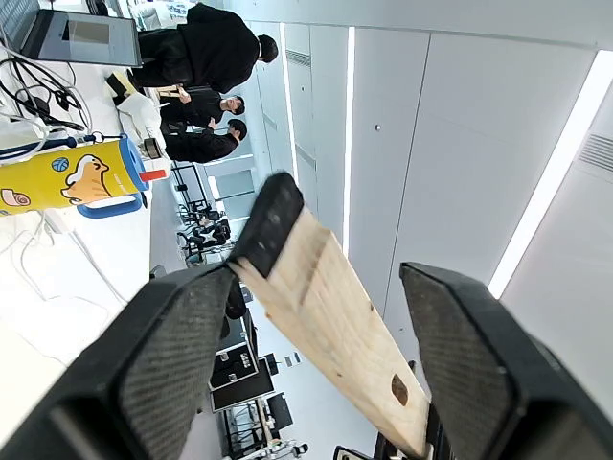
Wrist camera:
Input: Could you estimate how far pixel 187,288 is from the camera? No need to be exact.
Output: about 7 cm
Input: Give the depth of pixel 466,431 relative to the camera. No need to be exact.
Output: about 6 cm
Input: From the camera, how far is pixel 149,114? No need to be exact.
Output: about 133 cm
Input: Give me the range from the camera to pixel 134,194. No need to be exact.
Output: about 52 cm
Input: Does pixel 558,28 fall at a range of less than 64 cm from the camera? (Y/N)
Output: N
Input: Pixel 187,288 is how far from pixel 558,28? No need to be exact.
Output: about 205 cm
